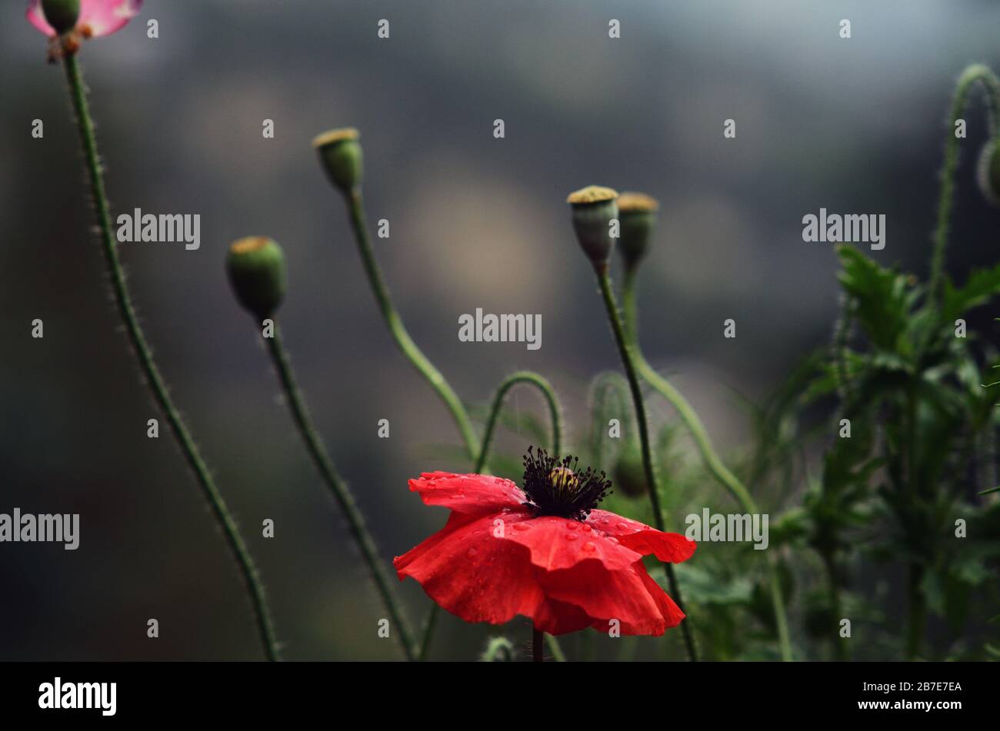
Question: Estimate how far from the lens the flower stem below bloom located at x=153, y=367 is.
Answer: 0.408 m.

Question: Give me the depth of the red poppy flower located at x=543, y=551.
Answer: 0.331 m.

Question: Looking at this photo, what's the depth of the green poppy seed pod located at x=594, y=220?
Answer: 0.400 m.

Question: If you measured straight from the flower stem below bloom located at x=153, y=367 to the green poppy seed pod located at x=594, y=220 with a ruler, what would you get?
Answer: 0.124 m.

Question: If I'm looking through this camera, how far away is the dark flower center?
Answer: 0.369 m.

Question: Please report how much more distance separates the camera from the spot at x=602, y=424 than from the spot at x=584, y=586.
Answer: 0.231 m.

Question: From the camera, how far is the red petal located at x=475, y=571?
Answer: 0.337 m.

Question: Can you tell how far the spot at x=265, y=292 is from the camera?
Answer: 0.460 m.

